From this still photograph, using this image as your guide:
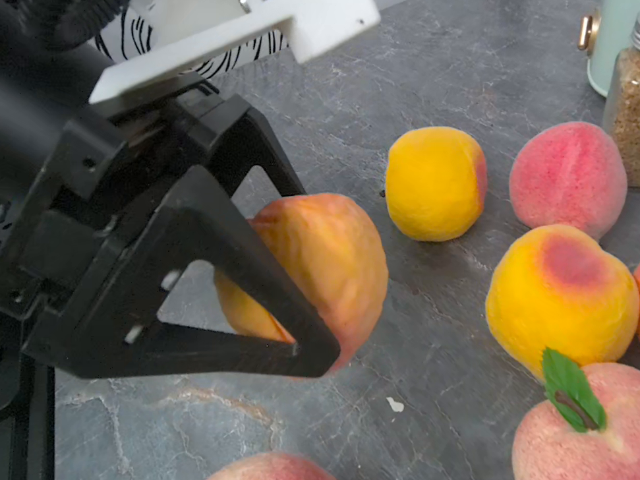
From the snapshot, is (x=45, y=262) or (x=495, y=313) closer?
(x=45, y=262)

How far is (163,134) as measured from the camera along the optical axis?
160mm

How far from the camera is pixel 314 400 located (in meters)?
0.273

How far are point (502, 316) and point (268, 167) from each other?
139 millimetres

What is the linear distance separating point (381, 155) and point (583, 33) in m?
0.218

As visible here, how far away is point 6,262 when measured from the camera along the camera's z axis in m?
0.137

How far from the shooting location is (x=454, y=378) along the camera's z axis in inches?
10.03

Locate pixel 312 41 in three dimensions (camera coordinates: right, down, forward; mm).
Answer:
(-1, -59, 140)

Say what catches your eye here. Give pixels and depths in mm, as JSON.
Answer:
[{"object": "table", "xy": [426, 60], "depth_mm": 500}]

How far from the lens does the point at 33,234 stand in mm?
133

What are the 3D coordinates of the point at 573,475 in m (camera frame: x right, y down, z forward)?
(0.094, 0.082, 0.152)

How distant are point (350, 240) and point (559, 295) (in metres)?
0.109

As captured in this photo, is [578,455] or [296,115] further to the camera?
[296,115]

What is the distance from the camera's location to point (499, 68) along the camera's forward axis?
0.451m

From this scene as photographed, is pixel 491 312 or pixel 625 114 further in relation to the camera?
pixel 625 114

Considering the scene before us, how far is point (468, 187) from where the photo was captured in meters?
0.278

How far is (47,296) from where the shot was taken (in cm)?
14.4

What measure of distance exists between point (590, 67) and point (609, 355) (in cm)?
28.7
